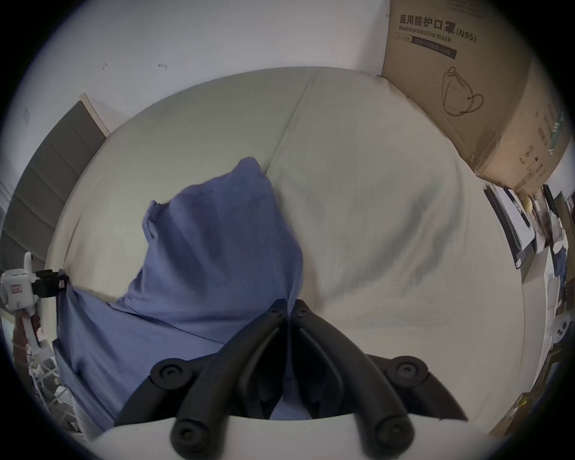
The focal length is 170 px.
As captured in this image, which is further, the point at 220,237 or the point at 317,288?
the point at 220,237

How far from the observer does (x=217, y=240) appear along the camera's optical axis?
152 millimetres

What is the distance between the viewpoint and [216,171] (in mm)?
196

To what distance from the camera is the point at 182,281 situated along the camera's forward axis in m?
0.132

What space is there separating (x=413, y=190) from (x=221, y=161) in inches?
9.70

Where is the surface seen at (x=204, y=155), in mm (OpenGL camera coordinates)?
(-120, 110, -216)

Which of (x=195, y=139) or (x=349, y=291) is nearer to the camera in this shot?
(x=349, y=291)

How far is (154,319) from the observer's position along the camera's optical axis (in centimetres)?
12.3

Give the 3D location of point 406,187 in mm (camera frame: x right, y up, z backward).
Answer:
(144, 52, -169)

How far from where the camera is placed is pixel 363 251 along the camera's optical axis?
0.141 metres

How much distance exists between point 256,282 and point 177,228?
105mm

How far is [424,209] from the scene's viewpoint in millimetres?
155

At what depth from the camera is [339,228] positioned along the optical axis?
151mm

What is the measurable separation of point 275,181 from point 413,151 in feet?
0.725

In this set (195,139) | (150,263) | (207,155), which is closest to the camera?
(150,263)

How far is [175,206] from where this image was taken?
16.6cm

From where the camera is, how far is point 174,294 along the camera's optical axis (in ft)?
0.417

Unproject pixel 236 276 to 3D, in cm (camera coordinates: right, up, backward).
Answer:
(-4.3, -3.9, -13.7)

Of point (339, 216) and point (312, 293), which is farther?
point (339, 216)

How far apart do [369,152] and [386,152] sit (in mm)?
29

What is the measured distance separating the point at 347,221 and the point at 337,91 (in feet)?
1.164

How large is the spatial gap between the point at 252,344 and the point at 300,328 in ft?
0.080

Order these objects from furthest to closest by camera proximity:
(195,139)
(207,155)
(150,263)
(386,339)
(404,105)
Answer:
1. (404,105)
2. (195,139)
3. (207,155)
4. (150,263)
5. (386,339)
